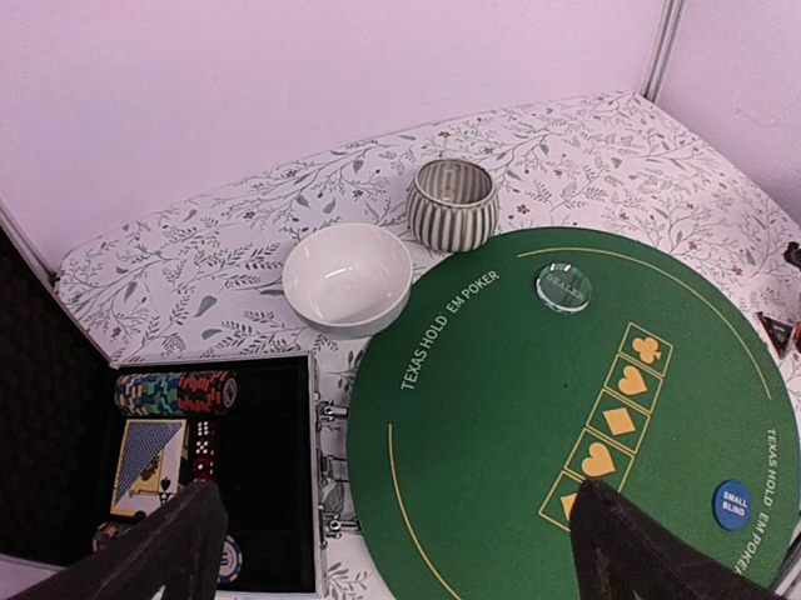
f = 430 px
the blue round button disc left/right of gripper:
right
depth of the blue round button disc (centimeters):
27.7
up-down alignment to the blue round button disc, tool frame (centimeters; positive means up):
-20.0
